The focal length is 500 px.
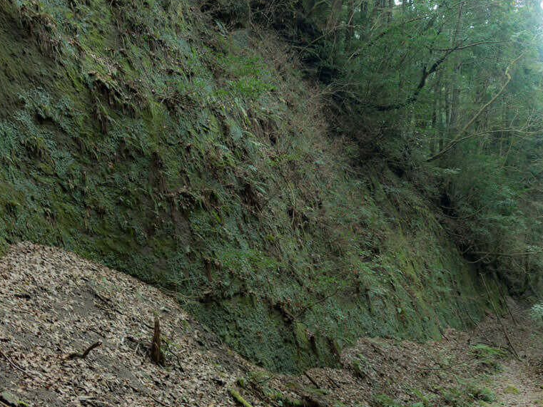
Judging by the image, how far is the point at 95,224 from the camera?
8182 mm

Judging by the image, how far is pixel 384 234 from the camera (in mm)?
16340

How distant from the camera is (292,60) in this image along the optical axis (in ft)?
52.5

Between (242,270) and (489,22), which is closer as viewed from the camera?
(242,270)

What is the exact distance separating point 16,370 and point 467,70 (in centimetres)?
2091

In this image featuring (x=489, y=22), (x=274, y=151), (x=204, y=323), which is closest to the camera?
(x=204, y=323)

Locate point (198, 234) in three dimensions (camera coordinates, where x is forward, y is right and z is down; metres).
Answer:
(9.35, -1.34, 0.58)

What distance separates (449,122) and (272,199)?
1434 centimetres

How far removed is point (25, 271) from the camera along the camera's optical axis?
21.8ft

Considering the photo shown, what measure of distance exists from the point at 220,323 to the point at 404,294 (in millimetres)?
8289

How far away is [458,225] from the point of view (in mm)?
21918

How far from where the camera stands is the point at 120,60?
9823 millimetres

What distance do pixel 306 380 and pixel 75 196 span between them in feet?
16.6

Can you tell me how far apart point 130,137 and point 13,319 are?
434cm

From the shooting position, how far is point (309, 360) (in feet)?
31.2

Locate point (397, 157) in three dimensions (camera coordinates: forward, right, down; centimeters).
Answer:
(1933, 498, -178)

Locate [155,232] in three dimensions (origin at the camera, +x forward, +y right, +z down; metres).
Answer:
(8.84, -2.03, 0.51)

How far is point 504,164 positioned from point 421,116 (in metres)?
7.82

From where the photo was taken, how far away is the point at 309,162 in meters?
14.0

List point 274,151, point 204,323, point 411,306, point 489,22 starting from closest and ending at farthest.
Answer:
1. point 204,323
2. point 274,151
3. point 411,306
4. point 489,22

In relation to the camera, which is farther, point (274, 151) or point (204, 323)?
point (274, 151)

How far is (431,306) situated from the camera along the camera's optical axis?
16578 millimetres

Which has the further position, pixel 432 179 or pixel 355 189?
pixel 432 179
